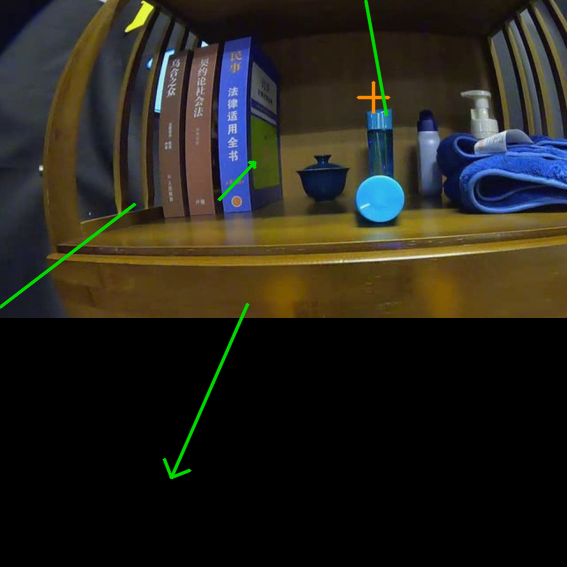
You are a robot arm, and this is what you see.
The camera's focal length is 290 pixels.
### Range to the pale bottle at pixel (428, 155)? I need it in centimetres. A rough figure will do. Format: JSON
{"answer_cm": 35}

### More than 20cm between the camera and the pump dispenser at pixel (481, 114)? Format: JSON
{"answer": true}

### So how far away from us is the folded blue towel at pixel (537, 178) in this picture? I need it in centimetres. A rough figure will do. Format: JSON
{"answer_cm": 15}

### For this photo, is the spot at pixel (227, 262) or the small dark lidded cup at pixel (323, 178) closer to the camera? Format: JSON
{"answer": "spot at pixel (227, 262)"}

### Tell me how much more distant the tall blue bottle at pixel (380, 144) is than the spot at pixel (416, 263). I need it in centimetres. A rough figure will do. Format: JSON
{"answer_cm": 27}

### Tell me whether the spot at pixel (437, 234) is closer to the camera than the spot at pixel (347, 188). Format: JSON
{"answer": true}

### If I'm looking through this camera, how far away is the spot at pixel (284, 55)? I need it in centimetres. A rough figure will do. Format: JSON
{"answer_cm": 54}

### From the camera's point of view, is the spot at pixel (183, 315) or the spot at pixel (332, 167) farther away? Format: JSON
{"answer": "spot at pixel (332, 167)"}

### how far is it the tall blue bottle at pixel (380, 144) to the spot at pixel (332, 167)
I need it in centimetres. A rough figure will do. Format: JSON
{"answer_cm": 8}

